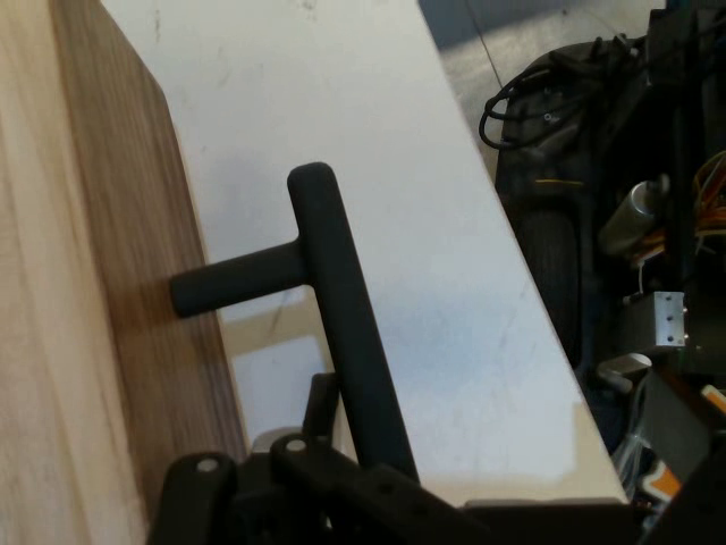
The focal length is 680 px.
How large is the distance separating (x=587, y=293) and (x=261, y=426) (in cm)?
51.5

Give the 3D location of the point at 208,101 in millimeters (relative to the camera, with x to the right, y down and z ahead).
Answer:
(-66, -73, 294)

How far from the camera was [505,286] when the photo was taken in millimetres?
267

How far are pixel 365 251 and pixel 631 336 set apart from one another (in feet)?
1.332

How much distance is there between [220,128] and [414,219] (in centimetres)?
9.1

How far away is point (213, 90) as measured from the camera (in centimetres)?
29.5

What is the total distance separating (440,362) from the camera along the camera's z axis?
26.2cm

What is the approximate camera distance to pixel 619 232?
650mm

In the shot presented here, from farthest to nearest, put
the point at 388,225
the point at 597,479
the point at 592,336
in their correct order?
the point at 592,336 → the point at 388,225 → the point at 597,479

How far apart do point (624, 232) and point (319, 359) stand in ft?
1.523

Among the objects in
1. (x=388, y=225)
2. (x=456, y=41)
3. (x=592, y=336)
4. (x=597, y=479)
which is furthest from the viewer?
(x=456, y=41)

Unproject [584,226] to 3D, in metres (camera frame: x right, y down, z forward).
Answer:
(0.231, -0.047, 0.720)

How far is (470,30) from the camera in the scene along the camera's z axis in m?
0.971

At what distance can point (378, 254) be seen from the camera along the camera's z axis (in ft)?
0.898

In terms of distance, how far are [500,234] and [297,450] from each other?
165 millimetres

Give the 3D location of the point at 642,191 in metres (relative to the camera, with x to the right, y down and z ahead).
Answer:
(0.247, -0.071, 0.614)

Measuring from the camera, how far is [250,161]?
28.6 cm

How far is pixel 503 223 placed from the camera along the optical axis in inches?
10.76

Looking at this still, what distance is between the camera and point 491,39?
0.963 metres

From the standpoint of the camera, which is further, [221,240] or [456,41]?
[456,41]

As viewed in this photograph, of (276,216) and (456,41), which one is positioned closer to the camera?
(276,216)

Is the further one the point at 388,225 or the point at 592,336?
the point at 592,336

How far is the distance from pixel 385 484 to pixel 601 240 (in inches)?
24.71
